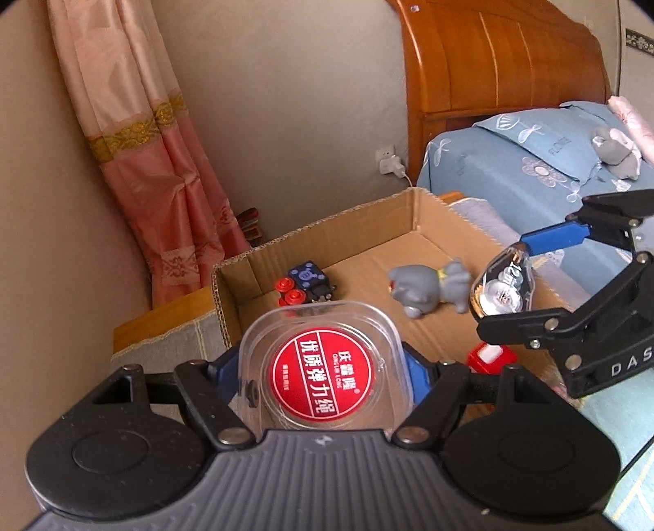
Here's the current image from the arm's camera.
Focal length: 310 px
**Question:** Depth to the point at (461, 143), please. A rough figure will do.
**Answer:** Maybe 809mm.

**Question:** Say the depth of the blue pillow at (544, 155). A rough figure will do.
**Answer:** Estimated at 679mm.

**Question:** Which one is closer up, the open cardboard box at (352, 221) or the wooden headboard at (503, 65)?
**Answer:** The open cardboard box is nearer.

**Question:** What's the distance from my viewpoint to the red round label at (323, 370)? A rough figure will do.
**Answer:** The depth is 110mm.

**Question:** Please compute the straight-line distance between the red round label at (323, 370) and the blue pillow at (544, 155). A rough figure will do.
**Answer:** Straight line: 952mm.

